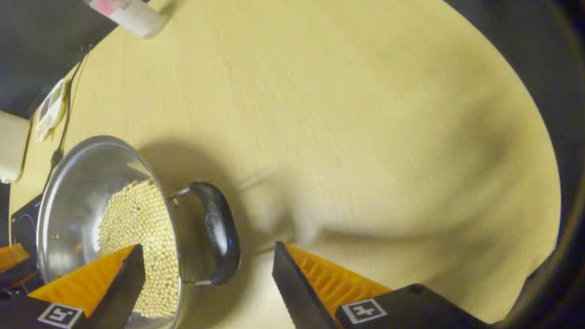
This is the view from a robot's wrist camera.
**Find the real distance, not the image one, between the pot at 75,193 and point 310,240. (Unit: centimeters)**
28.3

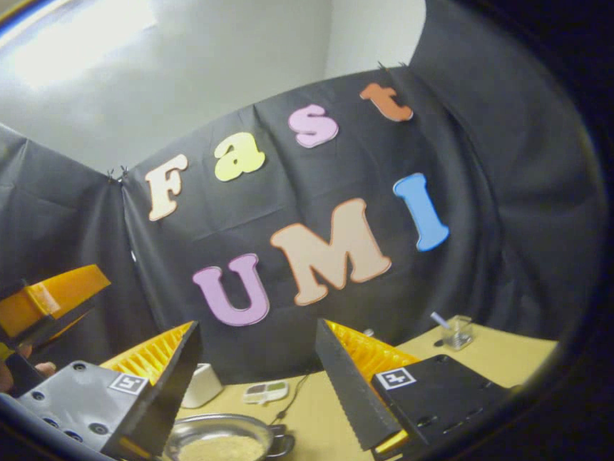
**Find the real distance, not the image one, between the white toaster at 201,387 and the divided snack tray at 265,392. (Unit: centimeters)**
22.6

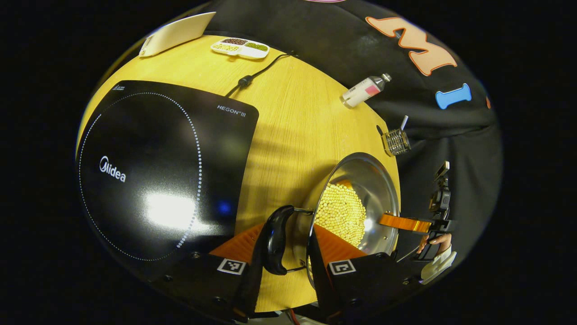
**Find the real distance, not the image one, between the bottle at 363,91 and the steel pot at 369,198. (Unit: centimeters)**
34.0

